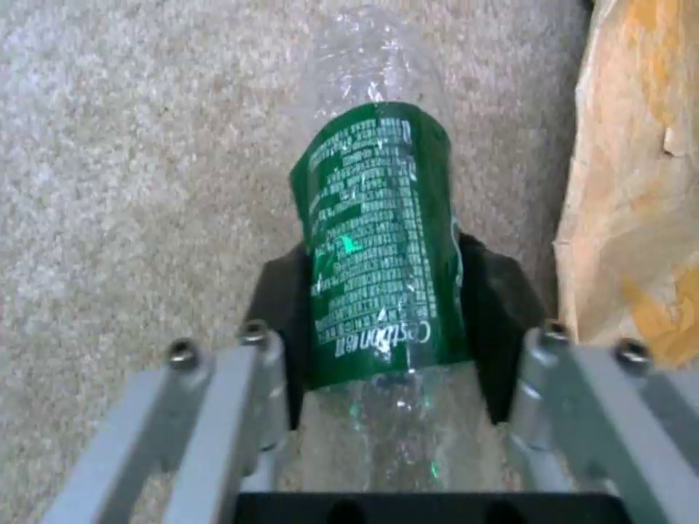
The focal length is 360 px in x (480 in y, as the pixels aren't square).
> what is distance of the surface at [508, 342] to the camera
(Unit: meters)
0.085 m
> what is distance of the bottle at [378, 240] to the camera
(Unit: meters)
0.094 m
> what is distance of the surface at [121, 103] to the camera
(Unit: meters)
0.163 m
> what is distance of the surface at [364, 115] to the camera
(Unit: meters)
0.100 m
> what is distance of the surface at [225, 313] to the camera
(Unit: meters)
0.141 m
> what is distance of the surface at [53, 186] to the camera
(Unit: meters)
0.155 m
